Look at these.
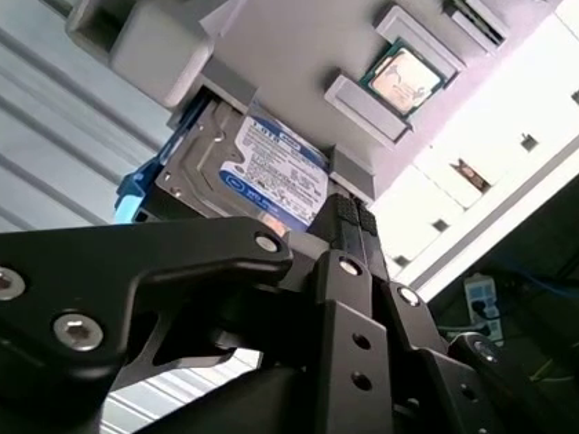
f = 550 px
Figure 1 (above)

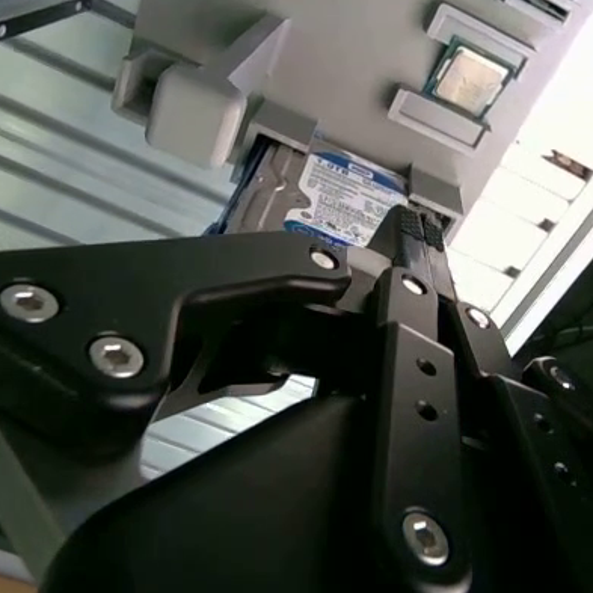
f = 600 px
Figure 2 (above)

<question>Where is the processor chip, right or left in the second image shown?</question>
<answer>right</answer>
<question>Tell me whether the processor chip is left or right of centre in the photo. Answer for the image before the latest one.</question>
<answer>right</answer>
